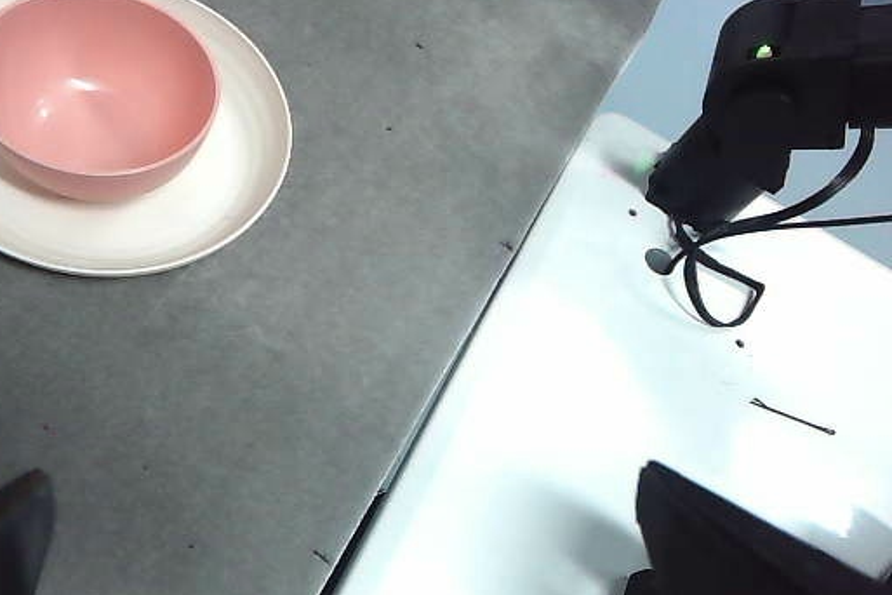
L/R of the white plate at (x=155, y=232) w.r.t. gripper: Left
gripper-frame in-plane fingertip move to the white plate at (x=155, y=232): Left: 10.3cm / down: 4.2cm
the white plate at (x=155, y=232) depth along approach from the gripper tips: 29.8cm
